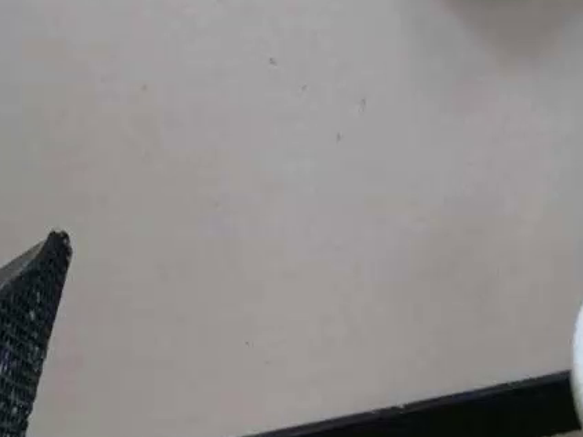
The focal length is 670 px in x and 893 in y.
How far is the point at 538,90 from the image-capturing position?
595 millimetres

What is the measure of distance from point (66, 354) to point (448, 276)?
36.4cm

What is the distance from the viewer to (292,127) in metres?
0.588

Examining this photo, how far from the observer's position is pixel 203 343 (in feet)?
2.099

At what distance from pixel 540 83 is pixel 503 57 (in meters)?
0.040

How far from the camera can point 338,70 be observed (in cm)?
57.7

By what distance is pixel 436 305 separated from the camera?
648mm

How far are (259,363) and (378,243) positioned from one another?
14.3cm

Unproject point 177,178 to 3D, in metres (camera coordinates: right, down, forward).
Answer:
(-0.101, -0.026, 0.593)

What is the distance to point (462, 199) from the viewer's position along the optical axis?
619mm

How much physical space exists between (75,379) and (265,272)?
198 millimetres

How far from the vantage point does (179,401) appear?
65.5 centimetres

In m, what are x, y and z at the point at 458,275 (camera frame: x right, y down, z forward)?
(0.159, 0.041, 0.641)

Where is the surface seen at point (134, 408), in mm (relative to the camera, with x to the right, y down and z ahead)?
(-152, 138, 652)

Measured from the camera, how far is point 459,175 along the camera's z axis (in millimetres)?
613

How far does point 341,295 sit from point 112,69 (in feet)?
0.849

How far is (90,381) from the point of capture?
2.101 feet

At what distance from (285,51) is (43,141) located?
0.709ft
